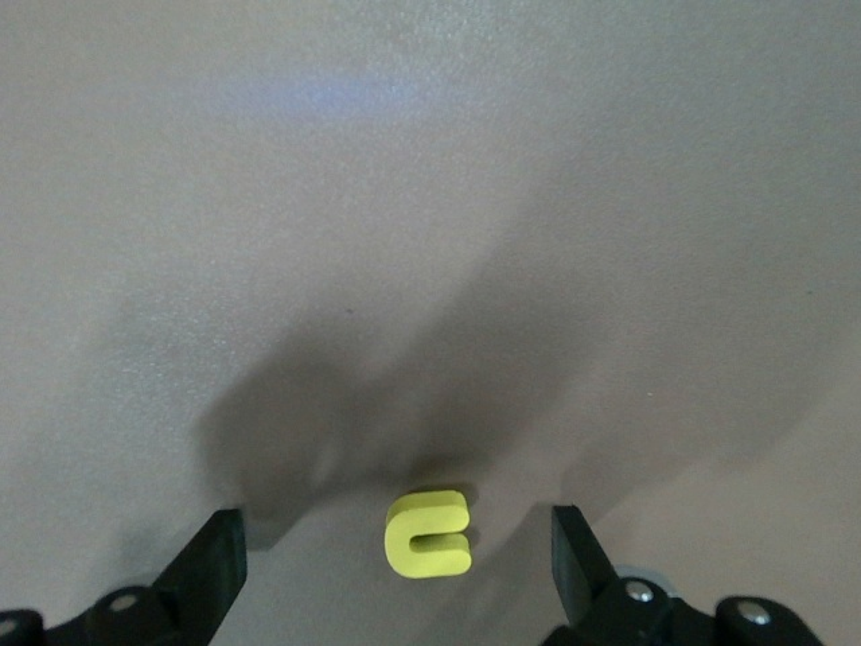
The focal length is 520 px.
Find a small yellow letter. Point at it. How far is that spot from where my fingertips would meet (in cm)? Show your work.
Where the fingertips would meet: pixel (399, 514), depth ≈ 16.4 cm
Small yellow letter: pixel (425, 548), depth ≈ 14.7 cm
Forward = object depth - fingertip depth = 14.7 - 16.4 = -1.7 cm
Right of the fingertips ≈ 0.9 cm
Down from the fingertips ≈ 0.4 cm
Straight-line distance = √(forward² + right² + down²) = √((-1.7)² + 0.9² + 0.4²) = 2.0 cm
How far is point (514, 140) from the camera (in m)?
0.127
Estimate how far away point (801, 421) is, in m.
0.151
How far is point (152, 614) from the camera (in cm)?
9.9
